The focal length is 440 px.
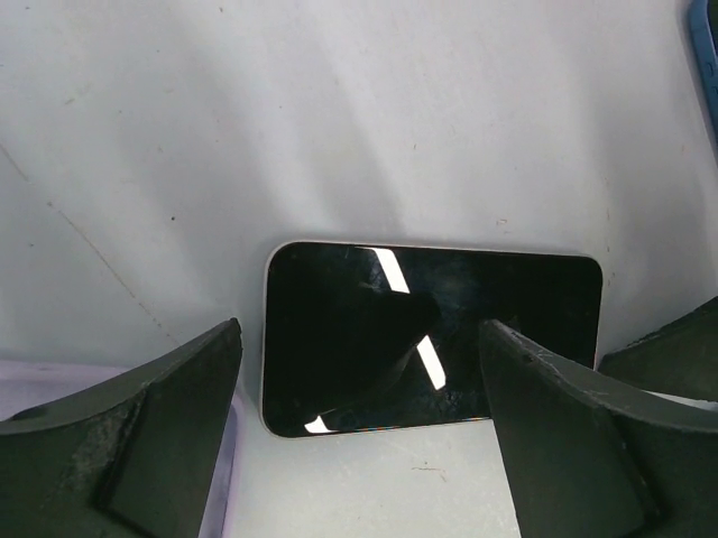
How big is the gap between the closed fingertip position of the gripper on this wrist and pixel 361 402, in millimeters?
37

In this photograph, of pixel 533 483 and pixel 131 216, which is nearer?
pixel 533 483

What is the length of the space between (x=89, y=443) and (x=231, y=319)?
7.8cm

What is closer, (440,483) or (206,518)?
(206,518)

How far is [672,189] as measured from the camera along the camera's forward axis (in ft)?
0.688

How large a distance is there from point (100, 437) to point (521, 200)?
0.168 meters

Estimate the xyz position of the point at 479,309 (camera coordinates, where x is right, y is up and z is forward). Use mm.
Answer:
(48, -15, 179)

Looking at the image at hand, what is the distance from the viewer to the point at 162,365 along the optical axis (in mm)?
103

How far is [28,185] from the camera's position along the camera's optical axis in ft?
0.428

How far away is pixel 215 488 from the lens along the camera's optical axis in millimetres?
154

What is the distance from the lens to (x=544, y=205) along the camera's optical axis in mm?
188

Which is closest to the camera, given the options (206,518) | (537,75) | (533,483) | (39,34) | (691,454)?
(691,454)

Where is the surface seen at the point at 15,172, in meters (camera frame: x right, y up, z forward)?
(-0.104, 0.030, 0.129)

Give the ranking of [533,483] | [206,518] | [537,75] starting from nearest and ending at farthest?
[533,483], [206,518], [537,75]

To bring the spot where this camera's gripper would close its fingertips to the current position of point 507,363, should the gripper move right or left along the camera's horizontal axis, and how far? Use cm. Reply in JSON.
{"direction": "right", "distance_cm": 4.1}

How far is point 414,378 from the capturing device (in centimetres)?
17.3

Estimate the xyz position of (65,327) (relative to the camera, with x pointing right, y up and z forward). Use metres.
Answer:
(-0.094, -0.017, 0.137)

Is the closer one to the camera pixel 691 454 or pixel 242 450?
pixel 691 454

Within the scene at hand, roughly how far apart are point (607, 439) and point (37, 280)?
155 mm

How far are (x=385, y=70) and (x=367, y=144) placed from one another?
0.028 meters

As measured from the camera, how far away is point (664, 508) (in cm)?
6.1

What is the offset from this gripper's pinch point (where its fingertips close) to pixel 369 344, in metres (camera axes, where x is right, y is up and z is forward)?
(0.004, -0.010, 0.016)

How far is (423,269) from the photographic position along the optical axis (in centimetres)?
17.0

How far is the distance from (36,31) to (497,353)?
165 mm

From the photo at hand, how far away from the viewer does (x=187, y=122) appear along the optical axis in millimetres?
143

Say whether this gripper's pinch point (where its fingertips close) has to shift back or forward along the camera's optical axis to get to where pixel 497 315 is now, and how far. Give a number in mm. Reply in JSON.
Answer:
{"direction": "forward", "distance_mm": 33}

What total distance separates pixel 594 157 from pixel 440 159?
76mm
